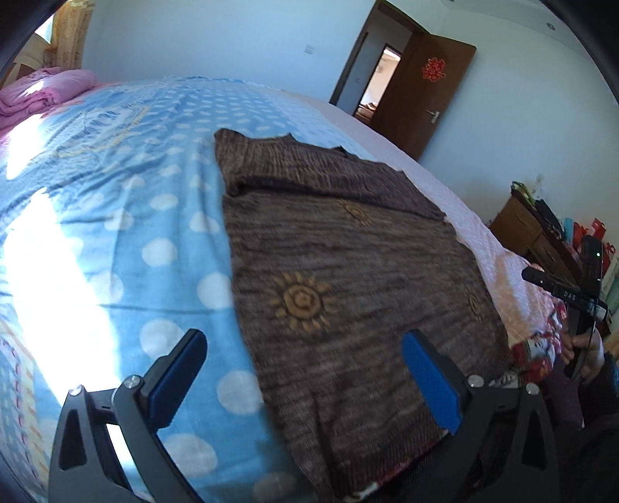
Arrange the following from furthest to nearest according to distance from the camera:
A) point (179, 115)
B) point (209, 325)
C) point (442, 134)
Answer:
point (442, 134), point (179, 115), point (209, 325)

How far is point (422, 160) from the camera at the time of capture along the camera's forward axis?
2.24 m

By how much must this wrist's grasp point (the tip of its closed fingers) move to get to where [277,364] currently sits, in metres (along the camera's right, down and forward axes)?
(-0.017, 0.034, 0.020)

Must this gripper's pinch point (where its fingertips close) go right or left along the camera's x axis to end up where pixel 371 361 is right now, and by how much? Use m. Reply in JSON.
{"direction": "right", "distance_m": 0.057}

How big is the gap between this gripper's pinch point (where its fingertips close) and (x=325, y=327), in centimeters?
5.5

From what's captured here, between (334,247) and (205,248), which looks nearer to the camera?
(205,248)

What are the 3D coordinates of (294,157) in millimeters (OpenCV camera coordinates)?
(-14, -179, 371)

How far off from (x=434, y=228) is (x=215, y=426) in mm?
424

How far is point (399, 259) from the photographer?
272mm

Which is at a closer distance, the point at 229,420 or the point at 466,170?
the point at 229,420

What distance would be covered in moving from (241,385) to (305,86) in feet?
8.65

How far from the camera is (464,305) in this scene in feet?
0.90

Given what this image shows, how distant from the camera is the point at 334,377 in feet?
0.52

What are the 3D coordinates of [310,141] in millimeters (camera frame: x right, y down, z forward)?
(18, -280, 491)

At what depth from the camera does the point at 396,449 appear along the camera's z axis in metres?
0.14

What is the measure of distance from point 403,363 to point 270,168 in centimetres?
29.3

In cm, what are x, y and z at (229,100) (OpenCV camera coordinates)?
(-23.9, -53.4, 61.1)

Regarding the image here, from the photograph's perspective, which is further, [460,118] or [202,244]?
[460,118]

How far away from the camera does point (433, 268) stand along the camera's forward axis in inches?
11.49

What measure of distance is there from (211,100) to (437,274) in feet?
2.48

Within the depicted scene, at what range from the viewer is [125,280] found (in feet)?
0.45

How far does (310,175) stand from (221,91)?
2.423 ft

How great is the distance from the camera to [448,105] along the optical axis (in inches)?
69.76

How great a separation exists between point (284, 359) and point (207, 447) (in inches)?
3.22

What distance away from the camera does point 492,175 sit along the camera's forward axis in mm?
1529

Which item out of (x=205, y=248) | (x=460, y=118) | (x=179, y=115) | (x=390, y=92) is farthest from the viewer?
(x=390, y=92)

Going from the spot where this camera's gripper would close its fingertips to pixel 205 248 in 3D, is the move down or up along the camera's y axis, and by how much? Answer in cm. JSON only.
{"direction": "up", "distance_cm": 4.7}
